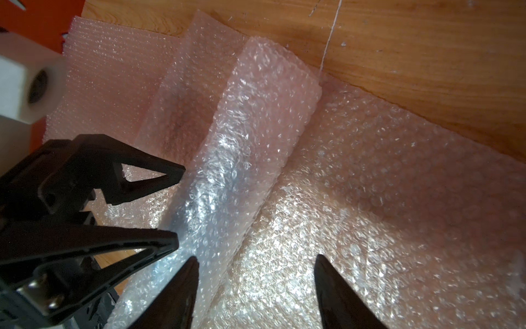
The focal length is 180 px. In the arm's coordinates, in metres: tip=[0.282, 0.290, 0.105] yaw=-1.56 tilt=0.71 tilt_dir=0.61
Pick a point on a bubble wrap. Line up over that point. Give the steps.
Bubble wrap: at (391, 195)
Where the gripper would land: (299, 227)
Gap right in the picture ~ 0.073 m
Gap up in the picture ~ 0.031 m
Picture right, in the arm's axes = (cos(yaw), sin(yaw)) = (cos(-1.56), sin(-1.56)) = (0.011, -1.000)
Picture up, in the arm's axes = (-sin(yaw), cos(yaw)) = (1.000, 0.011)
Move = gap right * picture right + gap up * picture up = 0.073 * (0.011, -1.000) + 0.031 * (1.000, 0.011) = (0.032, -0.073) m
New position = tip + move = (0.282, 0.290) + (0.032, -0.073) = (0.314, 0.217) m
Distance to move = sqrt(0.032**2 + (-0.073)**2) = 0.080 m
Lined up before the move (within 0.02 m)? 0.080 >= 0.02, so no
